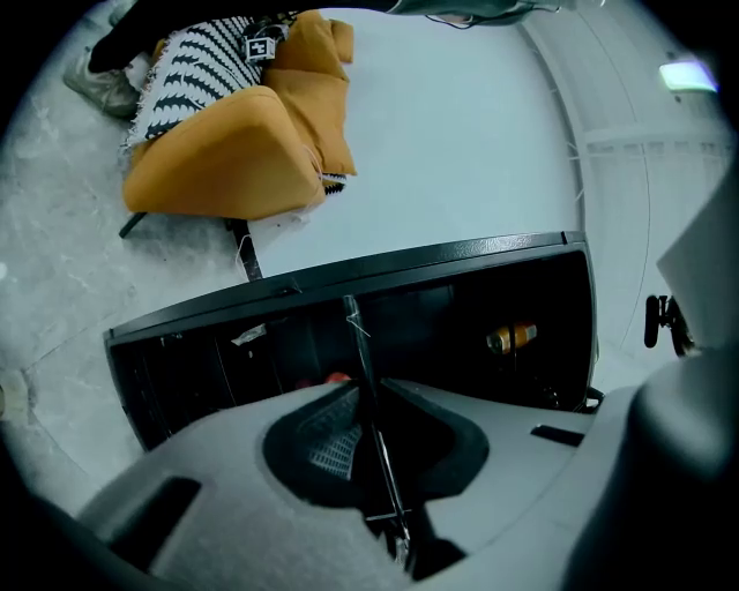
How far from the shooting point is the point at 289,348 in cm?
41.9

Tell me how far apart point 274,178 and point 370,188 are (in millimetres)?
524

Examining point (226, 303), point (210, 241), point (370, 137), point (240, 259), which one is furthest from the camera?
point (240, 259)

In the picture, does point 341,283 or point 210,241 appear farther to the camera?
point 210,241

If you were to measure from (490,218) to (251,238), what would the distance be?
1324 mm

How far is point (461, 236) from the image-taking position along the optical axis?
0.87 metres

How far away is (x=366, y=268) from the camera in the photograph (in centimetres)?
15.3

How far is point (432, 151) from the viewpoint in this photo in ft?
2.40

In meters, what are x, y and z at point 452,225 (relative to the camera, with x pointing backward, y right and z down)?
(-0.846, 0.433, -0.364)

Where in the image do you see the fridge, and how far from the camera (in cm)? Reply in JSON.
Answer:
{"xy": [462, 289], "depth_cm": 44.1}

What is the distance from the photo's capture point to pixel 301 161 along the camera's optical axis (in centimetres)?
34.4

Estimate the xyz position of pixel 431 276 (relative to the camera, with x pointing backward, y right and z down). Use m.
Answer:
(-0.157, 0.056, -0.016)

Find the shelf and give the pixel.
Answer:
[356,335]

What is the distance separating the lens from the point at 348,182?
0.75m

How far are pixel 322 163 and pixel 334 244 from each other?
367mm

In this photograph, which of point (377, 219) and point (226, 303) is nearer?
point (226, 303)

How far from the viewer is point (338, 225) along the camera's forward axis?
79.8cm

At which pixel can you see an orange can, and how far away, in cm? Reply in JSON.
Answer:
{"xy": [505, 339], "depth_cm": 29.5}

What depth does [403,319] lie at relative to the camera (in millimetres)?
450

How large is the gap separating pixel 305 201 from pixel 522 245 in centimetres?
73.6
